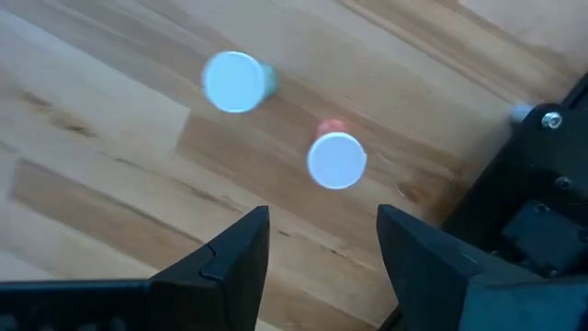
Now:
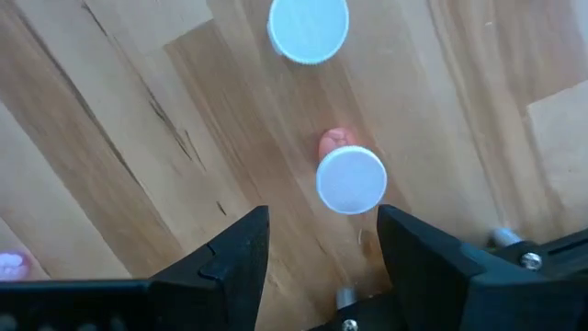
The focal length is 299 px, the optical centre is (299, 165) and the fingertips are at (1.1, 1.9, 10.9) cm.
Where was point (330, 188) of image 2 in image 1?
[326, 174]
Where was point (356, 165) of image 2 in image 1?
[333, 147]
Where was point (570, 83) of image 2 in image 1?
out of view
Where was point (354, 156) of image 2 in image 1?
[329, 143]
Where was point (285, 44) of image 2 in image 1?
[232, 106]
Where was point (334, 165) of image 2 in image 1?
[318, 155]
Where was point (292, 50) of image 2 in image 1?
[239, 106]
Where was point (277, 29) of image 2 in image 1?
[221, 102]
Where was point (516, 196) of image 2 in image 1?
[507, 74]
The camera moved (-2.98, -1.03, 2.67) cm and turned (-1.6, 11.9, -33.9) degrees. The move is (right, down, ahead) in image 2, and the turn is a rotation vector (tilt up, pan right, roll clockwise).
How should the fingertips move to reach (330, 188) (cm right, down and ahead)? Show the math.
In image 1: (326, 174)
Lens distortion: small
Without the rotation = (326, 174) rotated by (1.6, -11.9, 33.9) degrees = (260, 162)
Parallax in x = 260 − 330 = -70 px
Pixels from centre = 260 − 299 = -39 px
Depth = (focal length × move right − pixels from centre × move ahead) / parallax = (299 × (-2.98) − (-39) × 2.67) / (-70) = (-891.02 − (-104.13)) / (-70) = -786.89 / (-70) = 11.2 cm
Right of the camera = (x − centre x) × depth / focal length = (330 − 299) × 11.2 / 299 = 1.2 cm
Down from the camera = (y − centre y) × depth / focal length = (188 − 165) × 11.2 / 299 = 0.9 cm
Offset = (right, down, depth) − fingertips = (1.2, 0.9, 11.2) − (1.1, 1.9, 10.9) = (0.1, -1.0, 0.3) cm
Is that point where the fingertips would close? maybe
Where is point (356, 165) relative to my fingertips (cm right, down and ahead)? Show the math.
In image 1: (333, 147)
Lens distortion: small
Without the rotation = (333, 147) rotated by (1.6, -11.9, 33.9) degrees = (281, 143)
Parallax in x = 281 − 356 = -75 px
Pixels from centre = 281 − 299 = -18 px
Depth = (focal length × move right − pixels from centre × move ahead) / parallax = (299 × (-2.98) − (-18) × 2.67) / (-75) = (-891.02 − (-48.06)) / (-75) = -842.96 / (-75) = 11.2 cm
Right of the camera = (x − centre x) × depth / focal length = (356 − 299) × 11.2 / 299 = 2.1 cm
Down from the camera = (y − centre y) × depth / focal length = (165 − 165) × 11.2 / 299 = 0.0 cm
Offset = (right, down, depth) − fingertips = (2.1, 0.0, 11.2) − (1.1, 1.9, 10.9) = (1.0, -1.9, 0.3) cm
Is that point where the fingertips would close? maybe
